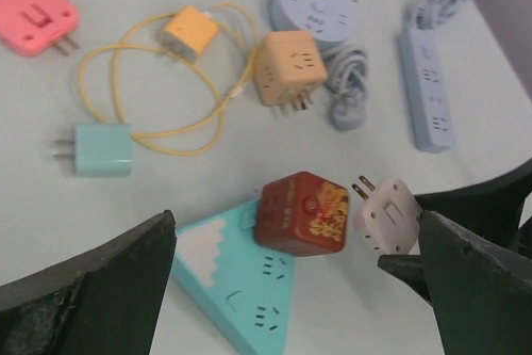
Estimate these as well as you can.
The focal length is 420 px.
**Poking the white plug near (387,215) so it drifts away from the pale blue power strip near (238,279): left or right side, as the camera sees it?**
left

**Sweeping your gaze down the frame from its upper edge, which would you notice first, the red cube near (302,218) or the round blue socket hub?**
the round blue socket hub

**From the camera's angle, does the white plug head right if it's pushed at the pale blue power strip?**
no

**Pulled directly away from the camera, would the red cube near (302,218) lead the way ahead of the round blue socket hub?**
no

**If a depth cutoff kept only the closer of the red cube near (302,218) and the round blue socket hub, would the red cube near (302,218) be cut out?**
no

